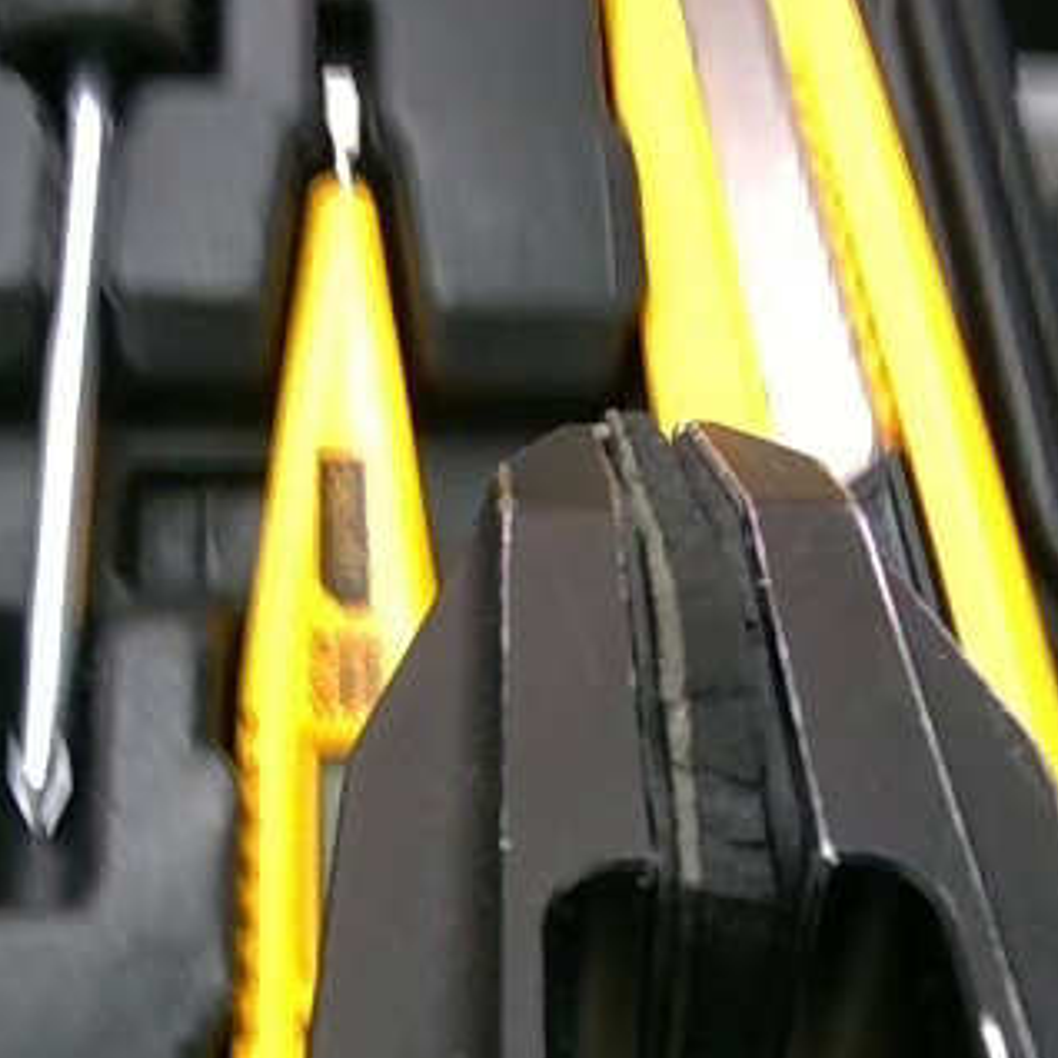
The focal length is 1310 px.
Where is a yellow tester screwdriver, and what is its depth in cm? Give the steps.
Pixel: (803, 334)
Opposite edges: (647, 360), (944, 274)
Size in the image = √((944 - 647)² + (360 - 274)²) = 309 px
Physical size ≈ 3.2 cm
Depth = focal length × physical size / size in the image = 1310 × 3.2 / 309 = 13.6 cm
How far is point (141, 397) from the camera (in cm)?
12.2
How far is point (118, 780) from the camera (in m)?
0.10
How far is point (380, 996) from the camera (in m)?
0.05
